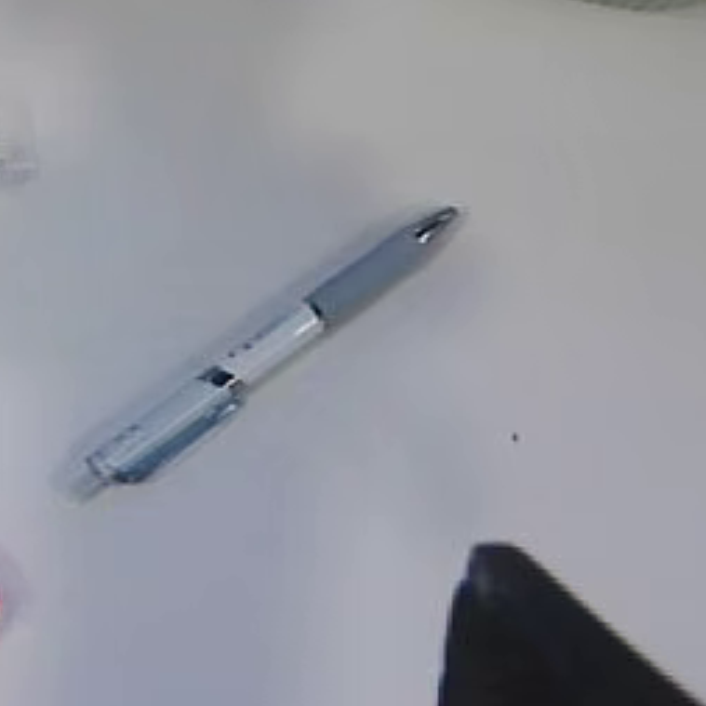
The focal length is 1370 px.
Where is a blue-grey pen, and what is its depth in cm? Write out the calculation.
Position in the image: (210, 397)
Opposite edges: (80, 496), (462, 210)
Span in pixels = sqrt((462 - 80)^2 + (496 - 210)^2) = 477 px
True span ≈ 14.8 cm
Distance from the camera = focal length * true span / span in pixels = 1370 * 14.8 / 477 = 42.5 cm
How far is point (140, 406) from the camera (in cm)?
42.6
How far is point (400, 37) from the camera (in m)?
0.45
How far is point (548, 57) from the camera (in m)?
0.44
